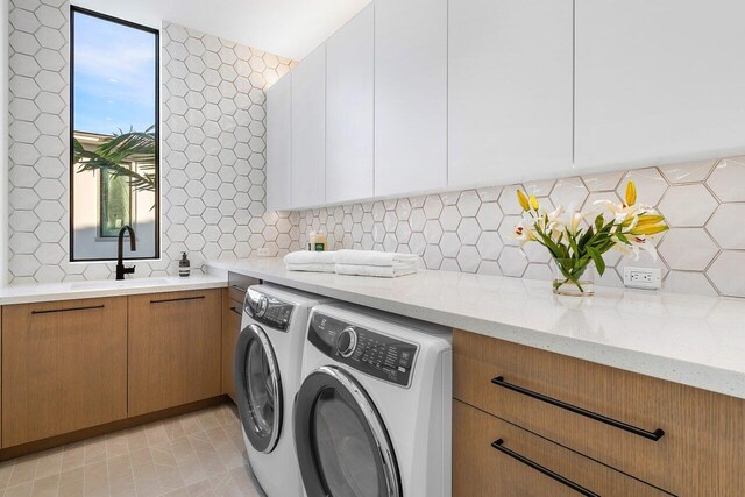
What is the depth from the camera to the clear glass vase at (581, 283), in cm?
117.7
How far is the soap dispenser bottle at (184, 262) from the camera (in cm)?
268.2
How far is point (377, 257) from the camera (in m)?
1.710
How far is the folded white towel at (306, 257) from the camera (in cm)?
188.2
